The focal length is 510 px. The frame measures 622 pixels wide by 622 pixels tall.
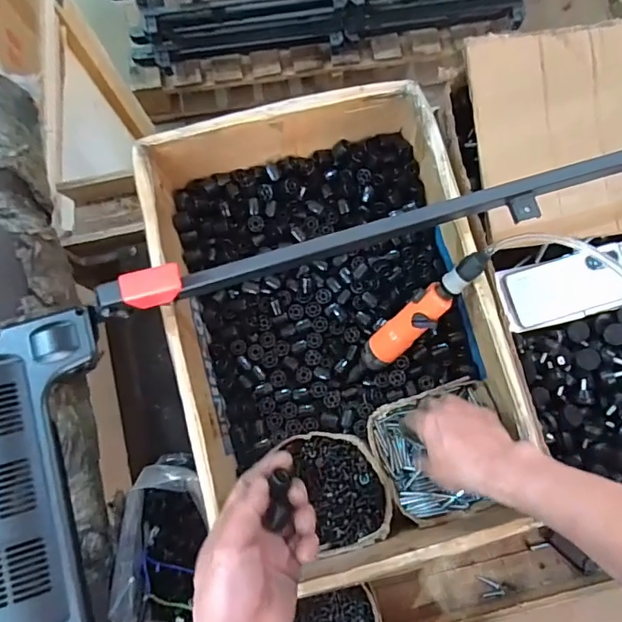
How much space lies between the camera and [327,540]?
598 mm

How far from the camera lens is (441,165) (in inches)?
22.79

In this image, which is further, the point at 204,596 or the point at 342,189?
the point at 342,189

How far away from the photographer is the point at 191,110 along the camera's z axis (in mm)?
1555

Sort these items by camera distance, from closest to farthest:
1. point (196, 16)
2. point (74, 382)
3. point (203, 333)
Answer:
point (74, 382)
point (203, 333)
point (196, 16)

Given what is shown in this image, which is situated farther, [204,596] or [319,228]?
[319,228]

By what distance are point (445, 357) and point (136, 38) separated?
1.162 metres

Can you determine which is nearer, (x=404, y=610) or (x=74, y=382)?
(x=74, y=382)

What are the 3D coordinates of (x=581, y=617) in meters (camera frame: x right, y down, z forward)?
(0.625, 0.708, 1.119)

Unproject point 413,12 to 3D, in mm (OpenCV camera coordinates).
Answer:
(275, -795, 1374)

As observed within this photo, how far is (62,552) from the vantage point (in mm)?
460

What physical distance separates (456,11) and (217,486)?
4.680 feet

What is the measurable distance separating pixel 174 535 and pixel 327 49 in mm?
1248

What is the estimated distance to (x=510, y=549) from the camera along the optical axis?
0.688 meters

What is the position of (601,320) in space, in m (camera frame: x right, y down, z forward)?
(0.369, 0.013, 0.623)

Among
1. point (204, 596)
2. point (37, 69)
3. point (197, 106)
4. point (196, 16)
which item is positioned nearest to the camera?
point (204, 596)

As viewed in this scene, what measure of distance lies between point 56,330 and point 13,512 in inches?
6.60

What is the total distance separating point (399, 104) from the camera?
0.682 m

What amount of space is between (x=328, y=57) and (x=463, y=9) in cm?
39.9

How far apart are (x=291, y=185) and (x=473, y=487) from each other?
0.428 meters

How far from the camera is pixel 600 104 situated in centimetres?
62.8

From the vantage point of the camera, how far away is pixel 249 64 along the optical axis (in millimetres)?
1416

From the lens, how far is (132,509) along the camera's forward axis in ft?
1.830
